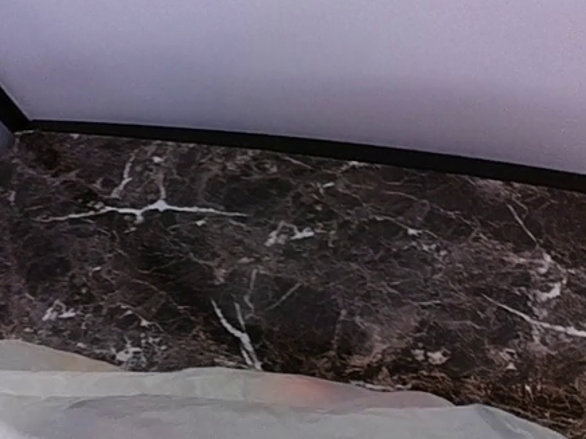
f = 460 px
In camera coordinates, the point at (496, 404) has a depth of 29.3 centimetres.
Depth comparison of the point at (62, 349) and the point at (429, 384): the farther is the point at (62, 349).
From the lens, the point at (122, 67) is about 48.7 centimetres away.
